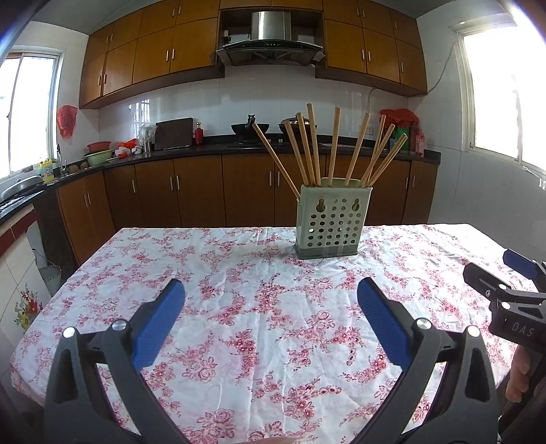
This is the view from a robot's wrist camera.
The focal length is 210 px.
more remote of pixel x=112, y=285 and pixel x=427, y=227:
Pixel x=427, y=227.
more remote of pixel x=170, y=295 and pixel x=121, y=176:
Pixel x=121, y=176.
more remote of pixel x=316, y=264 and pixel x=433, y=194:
Pixel x=433, y=194.
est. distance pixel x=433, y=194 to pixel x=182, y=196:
226 centimeters.
